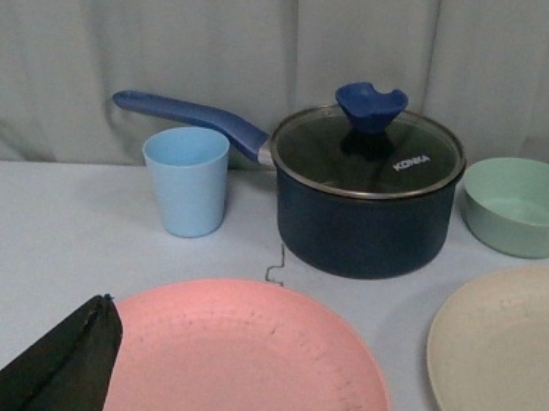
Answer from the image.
Question: Find the offset of the beige plate at (517, 388) from the fingertip point, expressed in the gripper frame. Measure in centimeters. No need to be exact. Write numbers in words.
Answer: fifteen centimetres to the right; twenty-five centimetres down; nineteen centimetres forward

Question: What is the two-direction offset between the gripper axis and the pink plate at (248, 410)? Measure in centimeters. No need to be exact. Write numbers in words.
Answer: four centimetres to the left; twenty-six centimetres down

Question: Would the gripper still be short of the pink plate at (248, 410) after advancing 40 centimetres in the direction it points? (Y/N)
Answer: N

